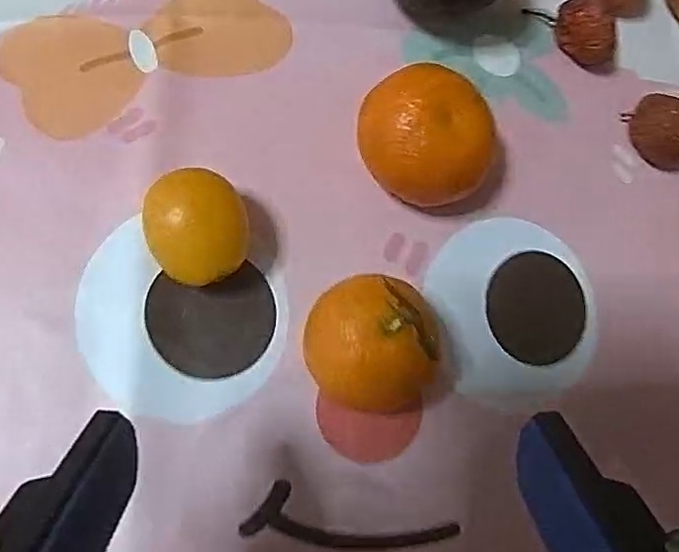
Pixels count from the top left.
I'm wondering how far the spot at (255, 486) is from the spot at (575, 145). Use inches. about 6.9 inches
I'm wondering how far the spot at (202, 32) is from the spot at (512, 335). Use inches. about 6.2 inches
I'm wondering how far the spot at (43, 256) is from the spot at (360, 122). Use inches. about 4.4 inches
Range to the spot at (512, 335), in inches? about 8.1 inches
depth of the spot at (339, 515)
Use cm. about 18.1 centimetres
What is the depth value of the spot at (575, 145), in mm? about 230 millimetres
